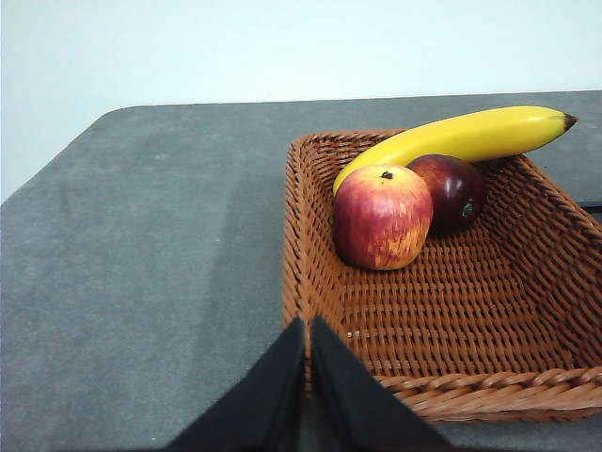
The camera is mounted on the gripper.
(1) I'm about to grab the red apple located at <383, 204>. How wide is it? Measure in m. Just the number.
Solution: 0.07
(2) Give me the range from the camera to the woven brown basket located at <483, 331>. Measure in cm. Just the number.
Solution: 27
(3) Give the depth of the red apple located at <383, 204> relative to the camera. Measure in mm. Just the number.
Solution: 277
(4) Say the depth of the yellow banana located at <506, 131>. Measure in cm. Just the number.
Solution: 33
